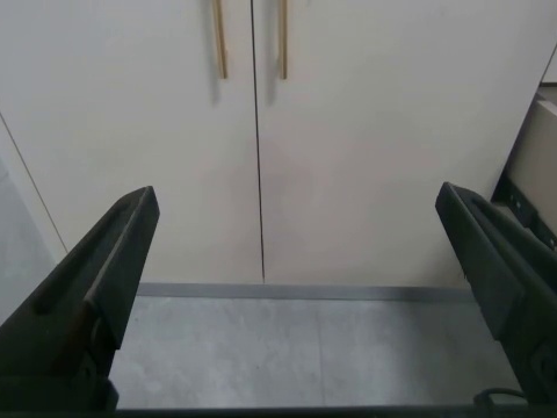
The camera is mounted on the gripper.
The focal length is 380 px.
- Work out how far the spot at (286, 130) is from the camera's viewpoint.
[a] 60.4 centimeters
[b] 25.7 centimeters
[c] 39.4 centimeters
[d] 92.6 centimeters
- [a] 60.4 centimeters
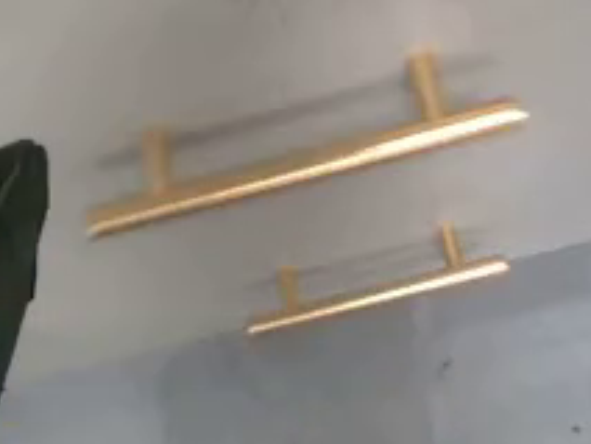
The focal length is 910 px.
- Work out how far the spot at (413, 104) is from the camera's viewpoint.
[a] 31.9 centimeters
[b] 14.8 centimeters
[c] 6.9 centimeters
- [a] 31.9 centimeters
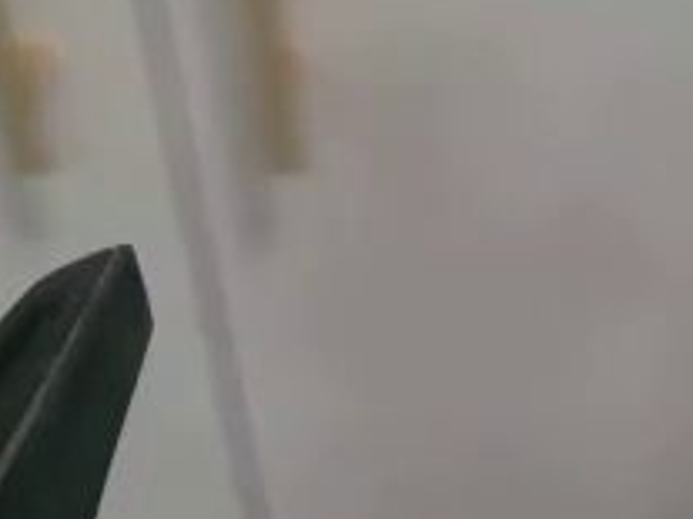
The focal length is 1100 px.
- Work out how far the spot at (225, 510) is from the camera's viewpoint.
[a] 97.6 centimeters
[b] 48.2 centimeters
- [b] 48.2 centimeters
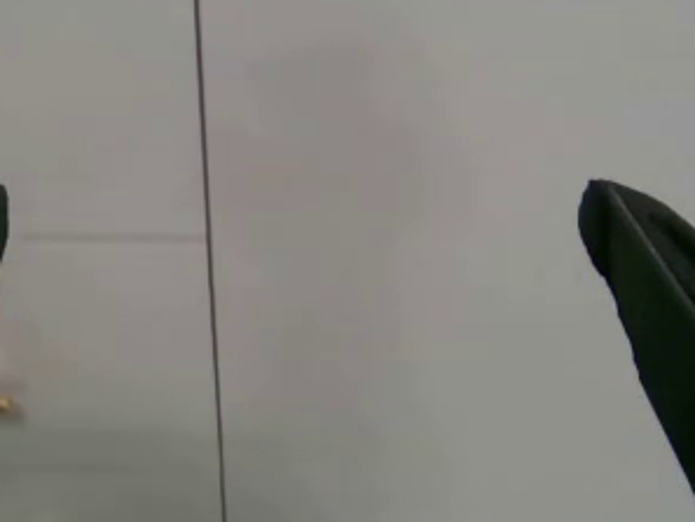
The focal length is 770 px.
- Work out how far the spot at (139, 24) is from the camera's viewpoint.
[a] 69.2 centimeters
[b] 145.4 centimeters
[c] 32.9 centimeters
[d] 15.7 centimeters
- [c] 32.9 centimeters
